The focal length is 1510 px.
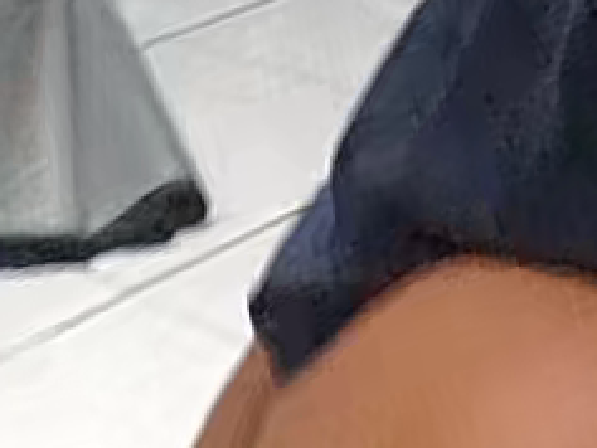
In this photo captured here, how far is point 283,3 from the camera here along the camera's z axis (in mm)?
1614

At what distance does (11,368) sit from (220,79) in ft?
1.583

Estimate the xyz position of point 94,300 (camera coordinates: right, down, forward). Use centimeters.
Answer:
(-15.0, 5.6, 110.5)

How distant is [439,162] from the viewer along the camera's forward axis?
28.6 cm

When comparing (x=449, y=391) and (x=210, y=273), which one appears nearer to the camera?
(x=449, y=391)

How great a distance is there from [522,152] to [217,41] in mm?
1263

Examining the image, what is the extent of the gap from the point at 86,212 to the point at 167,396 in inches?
8.09

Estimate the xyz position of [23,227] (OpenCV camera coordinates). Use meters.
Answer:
(-0.208, 0.003, 1.135)

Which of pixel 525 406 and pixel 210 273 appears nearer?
pixel 525 406

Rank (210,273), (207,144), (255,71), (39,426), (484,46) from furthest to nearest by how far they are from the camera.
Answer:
(255,71)
(207,144)
(210,273)
(39,426)
(484,46)

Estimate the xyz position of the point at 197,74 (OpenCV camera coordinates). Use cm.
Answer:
(-9.5, -14.1, 142.4)

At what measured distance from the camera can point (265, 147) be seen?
1.310m

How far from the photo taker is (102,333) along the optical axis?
3.489 ft

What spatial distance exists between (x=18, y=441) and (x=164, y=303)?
0.179 metres

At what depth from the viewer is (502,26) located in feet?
0.908

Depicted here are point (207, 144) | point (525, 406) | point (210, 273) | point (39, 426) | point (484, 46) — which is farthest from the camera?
point (207, 144)

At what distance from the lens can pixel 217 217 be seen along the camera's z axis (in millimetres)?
1205

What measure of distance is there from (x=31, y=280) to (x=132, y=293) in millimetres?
77

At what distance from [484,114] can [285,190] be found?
3.261 feet

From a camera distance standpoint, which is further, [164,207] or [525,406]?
[164,207]

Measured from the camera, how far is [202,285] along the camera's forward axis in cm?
111.5

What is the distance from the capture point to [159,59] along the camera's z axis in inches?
57.19

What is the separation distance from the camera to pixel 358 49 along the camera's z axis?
1.510 meters
